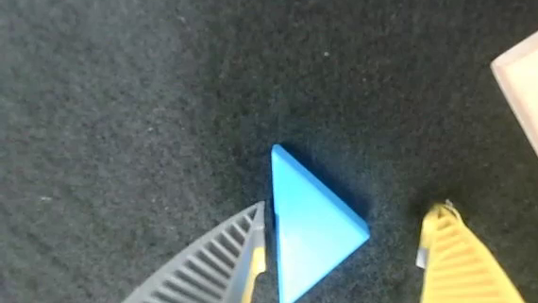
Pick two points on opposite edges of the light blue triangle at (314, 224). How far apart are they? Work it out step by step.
True size ≈ 2.4 cm
Opposite edges: (275, 227), (365, 222)
Size in pixels = sqrt((365 - 275)^2 + (227 - 222)^2) = 90 px
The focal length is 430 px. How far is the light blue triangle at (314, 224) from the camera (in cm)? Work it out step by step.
Distance from the camera = focal length * true size / size in pixels = 430 * 2.4 / 90 = 11.5 cm
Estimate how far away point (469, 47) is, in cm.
10.0
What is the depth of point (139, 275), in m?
0.13
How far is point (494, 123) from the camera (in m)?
0.11
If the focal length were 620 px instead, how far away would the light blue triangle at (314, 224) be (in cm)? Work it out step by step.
Distance from the camera = focal length * true size / size in pixels = 620 * 2.4 / 90 = 16.5 cm
